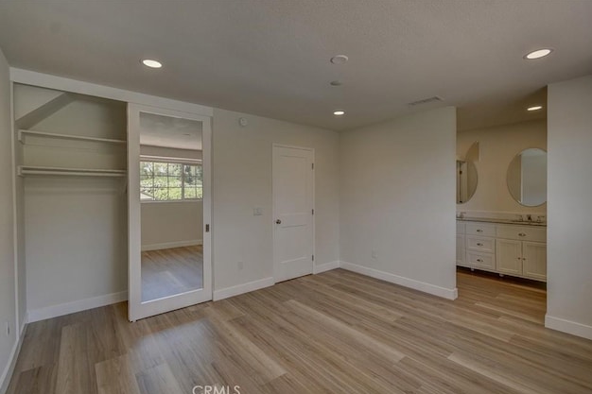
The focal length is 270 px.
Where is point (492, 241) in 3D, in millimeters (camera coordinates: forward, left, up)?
(4438, -3211, -730)

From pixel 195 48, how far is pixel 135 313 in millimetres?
2835

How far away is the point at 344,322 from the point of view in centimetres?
300

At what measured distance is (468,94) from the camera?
3.13 metres

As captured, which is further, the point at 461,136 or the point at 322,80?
the point at 461,136

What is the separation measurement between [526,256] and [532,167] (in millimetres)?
1497

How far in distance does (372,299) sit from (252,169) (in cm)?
247

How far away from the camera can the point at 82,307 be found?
329cm

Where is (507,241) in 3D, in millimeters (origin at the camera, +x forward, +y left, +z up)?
(4286, -3340, -705)

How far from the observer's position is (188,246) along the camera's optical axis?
3.54 meters

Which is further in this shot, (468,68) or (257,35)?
(468,68)

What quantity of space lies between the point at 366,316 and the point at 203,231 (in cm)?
227

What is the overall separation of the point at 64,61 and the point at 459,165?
592 centimetres

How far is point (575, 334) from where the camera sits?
270 cm

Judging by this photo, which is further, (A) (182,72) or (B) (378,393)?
(A) (182,72)

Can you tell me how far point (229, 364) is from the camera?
229cm

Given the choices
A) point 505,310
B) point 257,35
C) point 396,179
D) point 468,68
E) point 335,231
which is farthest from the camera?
point 335,231

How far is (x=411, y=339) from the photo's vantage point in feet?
8.66

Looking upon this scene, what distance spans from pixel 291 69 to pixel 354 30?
741 millimetres

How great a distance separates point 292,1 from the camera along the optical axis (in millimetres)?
1592

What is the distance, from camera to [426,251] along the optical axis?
3878 mm

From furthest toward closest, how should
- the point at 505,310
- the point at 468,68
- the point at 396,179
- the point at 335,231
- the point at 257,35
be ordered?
the point at 335,231 → the point at 396,179 → the point at 505,310 → the point at 468,68 → the point at 257,35

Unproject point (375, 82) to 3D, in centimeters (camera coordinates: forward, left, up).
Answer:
(278, -82, 117)
